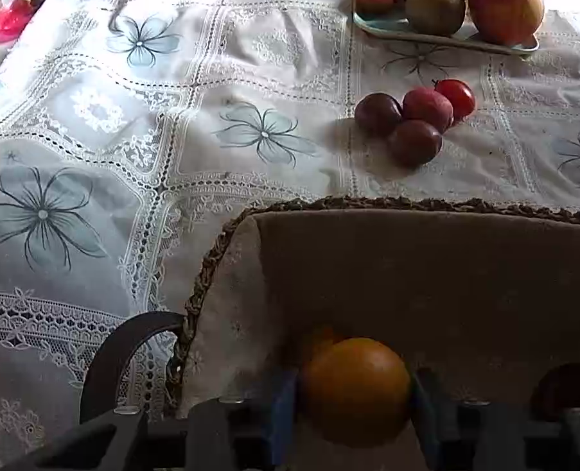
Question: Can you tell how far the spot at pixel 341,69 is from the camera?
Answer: 0.419 m

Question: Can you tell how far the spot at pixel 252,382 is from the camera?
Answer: 0.196 m

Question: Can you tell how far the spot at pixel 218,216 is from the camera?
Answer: 0.288 m

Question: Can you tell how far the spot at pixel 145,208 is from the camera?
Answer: 0.298 m

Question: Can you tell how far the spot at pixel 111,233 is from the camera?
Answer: 0.275 m

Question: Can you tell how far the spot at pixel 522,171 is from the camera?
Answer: 0.331 m

